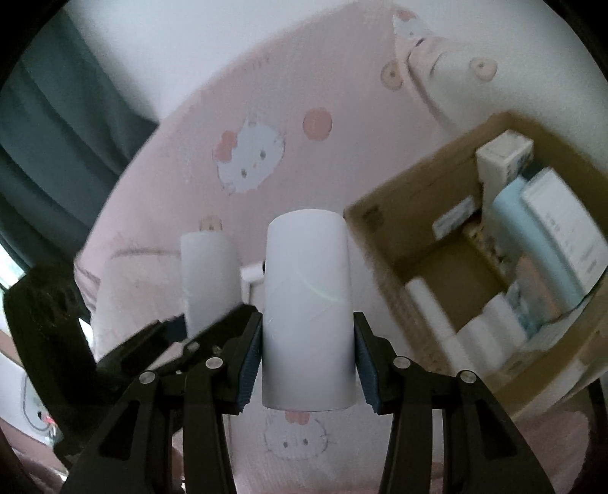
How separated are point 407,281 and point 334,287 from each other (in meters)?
0.272

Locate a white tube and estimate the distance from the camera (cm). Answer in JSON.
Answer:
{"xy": [308, 304], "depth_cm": 10.3}

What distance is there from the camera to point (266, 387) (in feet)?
0.327

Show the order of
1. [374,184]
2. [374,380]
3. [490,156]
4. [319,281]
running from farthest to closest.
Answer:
[374,184] → [490,156] → [319,281] → [374,380]

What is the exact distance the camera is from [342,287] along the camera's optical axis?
0.111 metres

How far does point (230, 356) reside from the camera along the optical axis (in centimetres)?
8.6

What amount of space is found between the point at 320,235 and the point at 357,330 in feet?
0.165

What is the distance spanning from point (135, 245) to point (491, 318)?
81.4 cm

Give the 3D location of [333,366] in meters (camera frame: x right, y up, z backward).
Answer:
(0.013, -0.049, -0.095)

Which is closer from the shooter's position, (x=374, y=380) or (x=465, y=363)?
(x=374, y=380)

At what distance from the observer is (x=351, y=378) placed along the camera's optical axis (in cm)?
9.9

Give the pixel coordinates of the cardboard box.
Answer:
[380,224]

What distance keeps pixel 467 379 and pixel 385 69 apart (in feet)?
1.603

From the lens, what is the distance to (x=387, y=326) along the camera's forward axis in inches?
12.86

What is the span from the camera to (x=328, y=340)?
0.099 meters

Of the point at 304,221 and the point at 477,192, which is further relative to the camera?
the point at 477,192

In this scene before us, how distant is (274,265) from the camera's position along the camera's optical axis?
117mm

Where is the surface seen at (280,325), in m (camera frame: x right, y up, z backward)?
(-0.011, -0.032, -0.104)

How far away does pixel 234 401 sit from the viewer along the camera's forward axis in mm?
65
